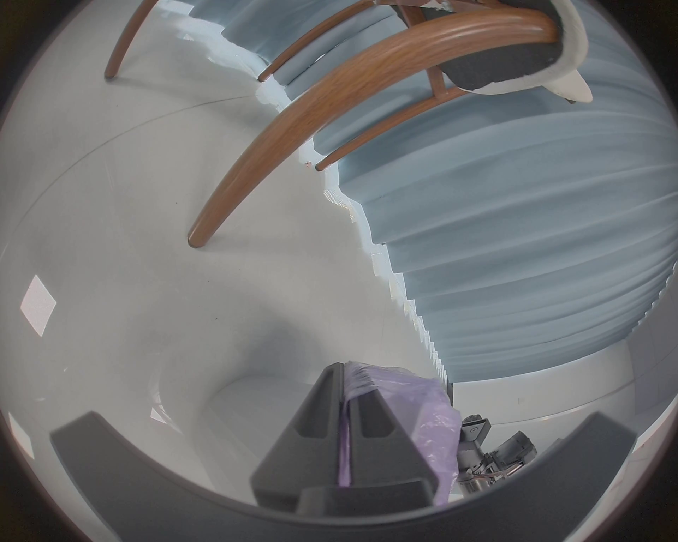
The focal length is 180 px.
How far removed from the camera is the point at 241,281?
0.861 ft

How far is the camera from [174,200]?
0.631 ft

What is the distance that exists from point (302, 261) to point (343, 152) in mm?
327

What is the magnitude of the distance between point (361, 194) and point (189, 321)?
56.5 cm

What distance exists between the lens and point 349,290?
0.514 metres

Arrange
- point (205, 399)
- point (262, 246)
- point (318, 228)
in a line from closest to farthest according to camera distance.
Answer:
1. point (205, 399)
2. point (262, 246)
3. point (318, 228)

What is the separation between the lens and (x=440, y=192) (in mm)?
496

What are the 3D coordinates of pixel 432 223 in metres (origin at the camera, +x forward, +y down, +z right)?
(0.523, -0.151, 0.290)

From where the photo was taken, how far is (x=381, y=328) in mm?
632

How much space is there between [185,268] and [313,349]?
0.881 feet

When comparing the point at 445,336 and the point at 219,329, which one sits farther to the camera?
the point at 445,336

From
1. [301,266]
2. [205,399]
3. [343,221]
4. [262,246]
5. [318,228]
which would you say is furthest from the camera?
[343,221]

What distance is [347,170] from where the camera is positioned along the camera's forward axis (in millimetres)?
529

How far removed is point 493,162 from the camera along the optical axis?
391 mm

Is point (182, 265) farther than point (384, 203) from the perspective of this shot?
No

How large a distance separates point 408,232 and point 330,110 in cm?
53.9

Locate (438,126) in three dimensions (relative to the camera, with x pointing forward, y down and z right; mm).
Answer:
(366, -382, 264)

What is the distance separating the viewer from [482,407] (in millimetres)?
1568

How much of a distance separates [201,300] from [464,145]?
2.112ft

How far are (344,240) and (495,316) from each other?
1.006m

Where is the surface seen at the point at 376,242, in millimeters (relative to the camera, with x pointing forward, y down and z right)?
(641, -103, 134)

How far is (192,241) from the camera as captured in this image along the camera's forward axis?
0.641ft

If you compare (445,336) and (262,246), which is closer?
(262,246)
